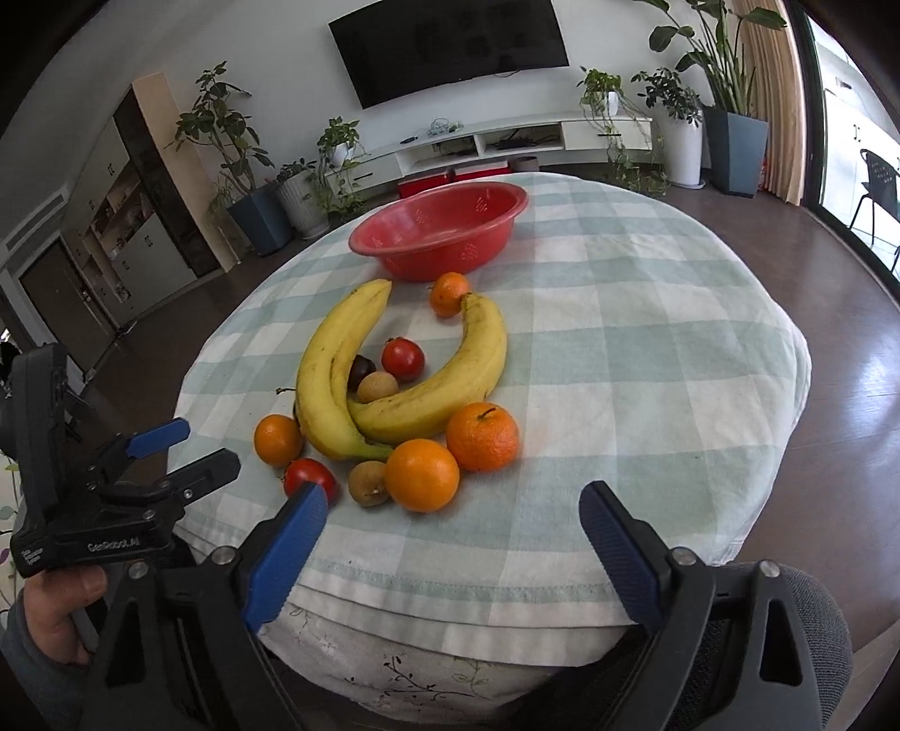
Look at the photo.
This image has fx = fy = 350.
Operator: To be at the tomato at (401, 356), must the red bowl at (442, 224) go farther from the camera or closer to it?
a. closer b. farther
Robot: a.
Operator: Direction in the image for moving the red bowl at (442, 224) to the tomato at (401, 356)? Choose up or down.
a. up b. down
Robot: b.
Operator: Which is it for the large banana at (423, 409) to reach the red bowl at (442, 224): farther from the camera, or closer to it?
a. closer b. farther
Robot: b.
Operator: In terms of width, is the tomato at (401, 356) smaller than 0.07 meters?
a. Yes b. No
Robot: a.
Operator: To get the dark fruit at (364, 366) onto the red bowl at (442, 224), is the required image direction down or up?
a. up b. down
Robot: a.
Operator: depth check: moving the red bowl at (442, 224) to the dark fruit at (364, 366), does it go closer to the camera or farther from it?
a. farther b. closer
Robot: b.
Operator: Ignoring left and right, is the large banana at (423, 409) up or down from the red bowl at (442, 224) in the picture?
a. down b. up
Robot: a.
